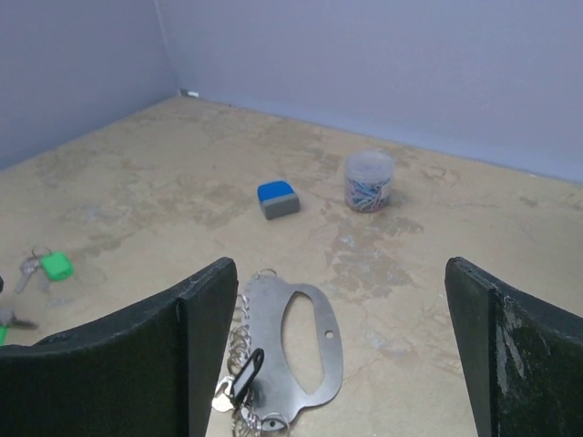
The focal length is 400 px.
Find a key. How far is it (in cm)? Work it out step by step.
Position in the image: (30, 264)
Endpoints: (14, 288), (36, 257)
Size in the image = sqrt((36 - 14)^2 + (288 - 257)^2) = 38 px
Actual size ≈ 4.1 cm
Distance = focal length * actual size / size in the image = 400 * 4.1 / 38 = 43.2 cm
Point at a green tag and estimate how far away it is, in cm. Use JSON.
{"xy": [55, 263], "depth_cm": 41.4}
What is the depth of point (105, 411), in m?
0.068
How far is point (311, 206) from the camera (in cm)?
49.4
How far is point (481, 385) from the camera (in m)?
0.112
